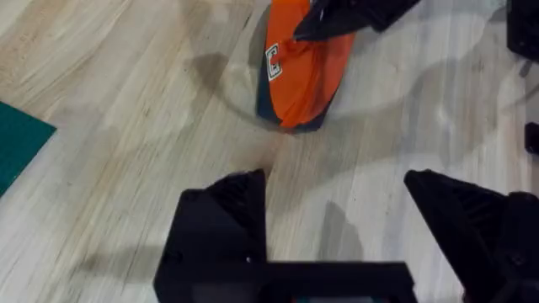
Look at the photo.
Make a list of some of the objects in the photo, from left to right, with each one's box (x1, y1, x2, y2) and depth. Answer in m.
1. green mat: [0, 102, 56, 197]; 0.293 m
2. orange and black pouch: [256, 0, 419, 131]; 0.288 m

